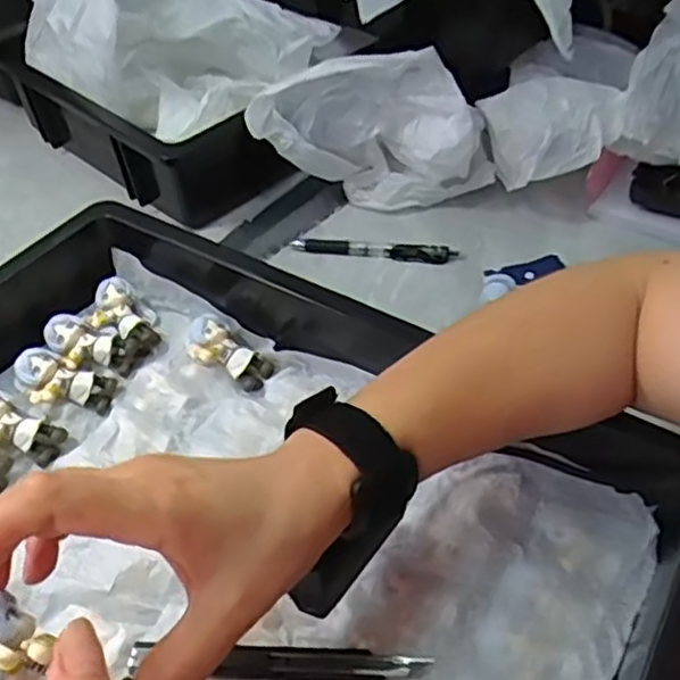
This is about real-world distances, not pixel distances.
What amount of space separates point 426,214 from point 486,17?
15.8 centimetres

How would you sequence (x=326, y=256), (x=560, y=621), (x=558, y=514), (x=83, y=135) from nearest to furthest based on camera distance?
(x=560, y=621) → (x=558, y=514) → (x=326, y=256) → (x=83, y=135)

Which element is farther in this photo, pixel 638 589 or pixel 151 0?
pixel 151 0

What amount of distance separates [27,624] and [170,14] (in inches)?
23.71

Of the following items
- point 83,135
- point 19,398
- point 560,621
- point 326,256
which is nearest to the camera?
point 560,621

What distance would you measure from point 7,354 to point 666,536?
430 millimetres

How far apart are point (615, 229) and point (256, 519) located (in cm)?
43.1

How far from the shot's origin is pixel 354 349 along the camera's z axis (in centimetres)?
44.7

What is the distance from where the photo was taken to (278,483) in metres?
0.279

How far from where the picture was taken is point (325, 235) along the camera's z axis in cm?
60.0

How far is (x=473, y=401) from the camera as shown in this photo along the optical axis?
1.050ft

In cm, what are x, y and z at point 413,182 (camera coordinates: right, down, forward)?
(6.1, -13.1, 59.7)

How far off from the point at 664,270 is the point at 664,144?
27.5 centimetres

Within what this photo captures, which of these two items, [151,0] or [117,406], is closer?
[117,406]

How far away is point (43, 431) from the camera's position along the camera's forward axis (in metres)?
0.441

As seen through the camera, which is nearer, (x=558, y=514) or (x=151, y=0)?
(x=558, y=514)

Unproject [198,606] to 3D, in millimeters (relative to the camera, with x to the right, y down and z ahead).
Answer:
(-49, 92, 247)

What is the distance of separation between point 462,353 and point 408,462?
0.188 ft

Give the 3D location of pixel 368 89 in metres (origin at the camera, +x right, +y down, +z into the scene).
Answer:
(0.022, -0.194, 0.554)

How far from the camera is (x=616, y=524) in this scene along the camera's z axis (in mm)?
390

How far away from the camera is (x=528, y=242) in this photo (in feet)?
1.938

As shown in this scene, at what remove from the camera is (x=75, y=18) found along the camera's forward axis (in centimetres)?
60.6

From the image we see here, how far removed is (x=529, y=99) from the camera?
1.800ft
